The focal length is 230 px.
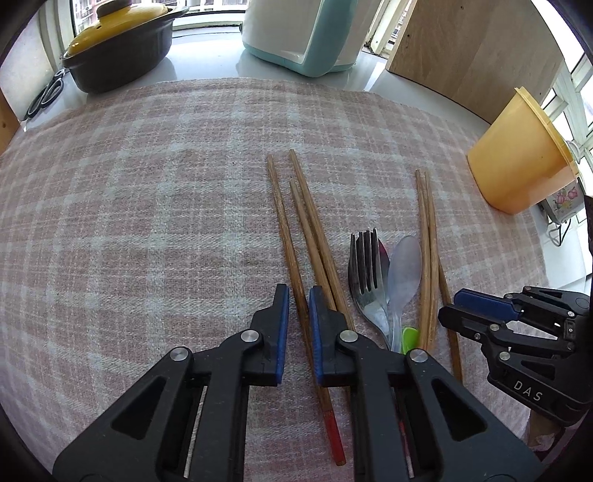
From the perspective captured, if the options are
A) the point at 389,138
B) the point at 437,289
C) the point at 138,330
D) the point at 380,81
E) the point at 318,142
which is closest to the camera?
the point at 138,330

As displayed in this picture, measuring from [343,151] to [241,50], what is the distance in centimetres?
23.1

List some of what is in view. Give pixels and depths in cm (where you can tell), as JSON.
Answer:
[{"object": "clear plastic spoon", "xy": [403, 274]}, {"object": "metal fork", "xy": [365, 274], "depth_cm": 13.5}, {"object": "plaid cloth", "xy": [148, 222], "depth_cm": 12.5}, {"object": "wooden board", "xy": [474, 55]}, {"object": "green plastic utensil", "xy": [409, 339], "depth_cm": 12.7}, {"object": "yellow lid", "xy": [121, 20]}]

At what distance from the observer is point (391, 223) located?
0.164m

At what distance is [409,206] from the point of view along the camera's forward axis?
0.577 feet

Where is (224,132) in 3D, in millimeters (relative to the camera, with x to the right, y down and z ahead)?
(-59, -82, 165)

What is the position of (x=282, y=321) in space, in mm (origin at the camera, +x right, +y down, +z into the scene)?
(-6, 35, 87)

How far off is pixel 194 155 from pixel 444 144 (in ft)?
0.955

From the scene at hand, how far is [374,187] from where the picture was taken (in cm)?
17.5

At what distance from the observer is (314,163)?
0.170 metres

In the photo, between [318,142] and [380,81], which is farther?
[380,81]

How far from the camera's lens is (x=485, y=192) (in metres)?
0.213

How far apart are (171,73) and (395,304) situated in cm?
32.9

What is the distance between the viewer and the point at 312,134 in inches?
7.19

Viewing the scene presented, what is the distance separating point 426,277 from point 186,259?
161 millimetres

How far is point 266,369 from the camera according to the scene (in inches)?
2.53

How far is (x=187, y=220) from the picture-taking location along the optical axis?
132 mm

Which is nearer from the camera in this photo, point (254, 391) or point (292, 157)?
point (254, 391)
